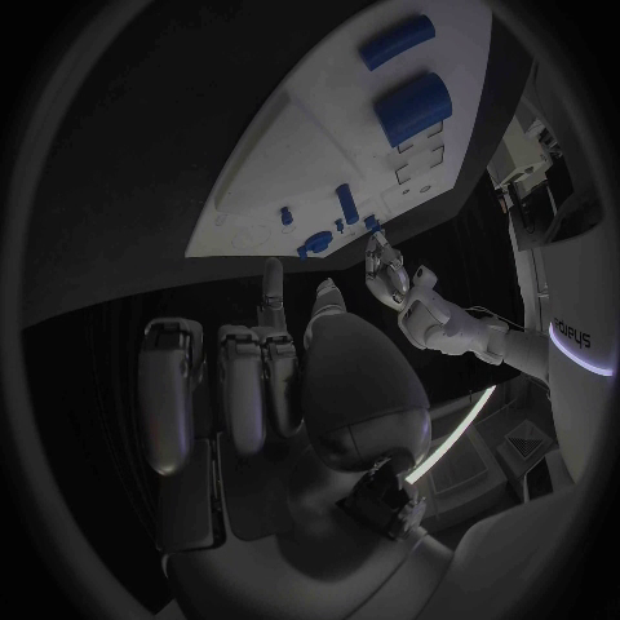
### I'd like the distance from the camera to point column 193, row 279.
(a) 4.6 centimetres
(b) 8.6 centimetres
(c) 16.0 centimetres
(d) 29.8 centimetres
(d)

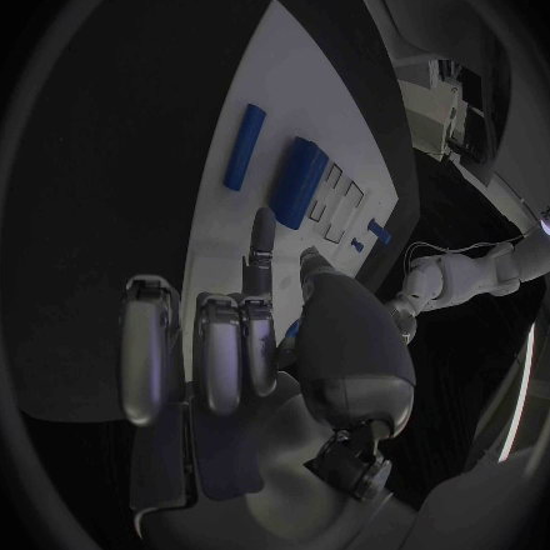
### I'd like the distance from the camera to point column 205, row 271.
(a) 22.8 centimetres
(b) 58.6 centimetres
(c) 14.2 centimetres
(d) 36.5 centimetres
(c)

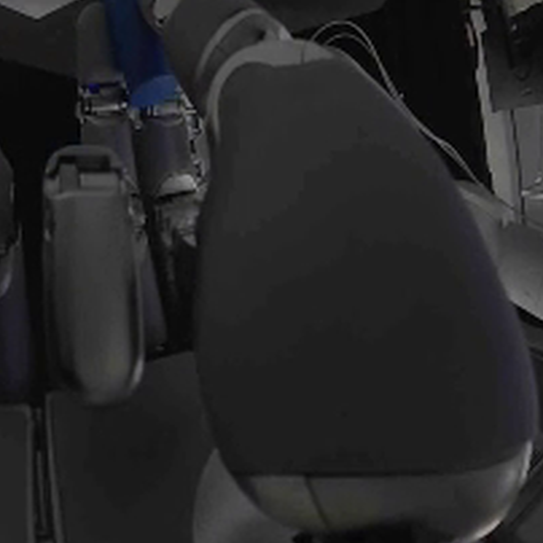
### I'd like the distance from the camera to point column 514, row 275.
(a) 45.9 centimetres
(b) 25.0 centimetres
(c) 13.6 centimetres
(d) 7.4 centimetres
(a)

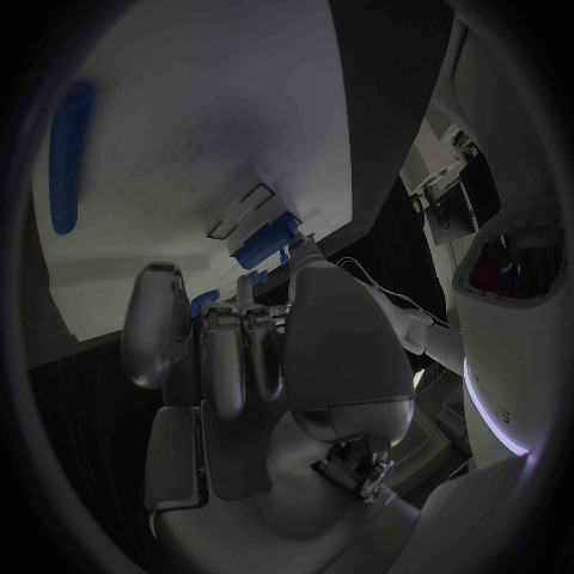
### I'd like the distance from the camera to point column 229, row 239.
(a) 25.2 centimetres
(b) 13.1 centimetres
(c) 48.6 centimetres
(b)

